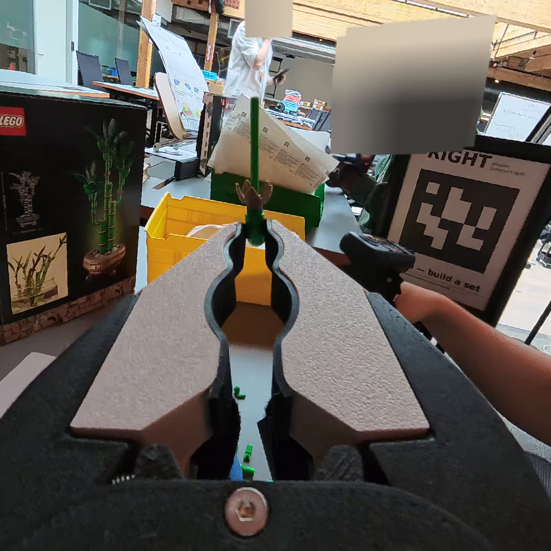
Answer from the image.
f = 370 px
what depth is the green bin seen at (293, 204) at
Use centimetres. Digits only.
88.0
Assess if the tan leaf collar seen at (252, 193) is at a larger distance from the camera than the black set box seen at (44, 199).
no
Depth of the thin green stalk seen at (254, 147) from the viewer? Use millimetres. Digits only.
134
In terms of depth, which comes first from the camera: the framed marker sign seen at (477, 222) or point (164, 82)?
framed marker sign seen at (477, 222)
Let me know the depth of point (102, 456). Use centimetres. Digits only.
6.1
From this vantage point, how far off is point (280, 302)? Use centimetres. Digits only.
10.6
